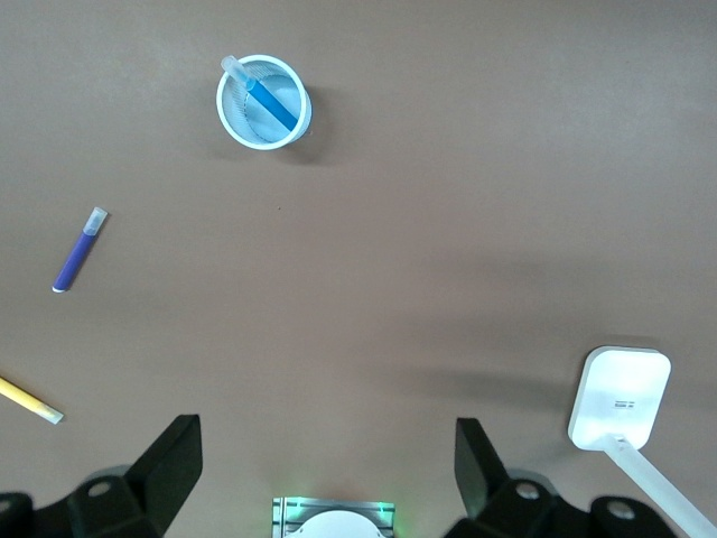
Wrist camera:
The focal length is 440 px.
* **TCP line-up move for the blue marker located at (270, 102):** Left: 81 millimeters / up: 201 millimeters.
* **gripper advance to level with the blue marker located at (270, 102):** 316 millimeters.
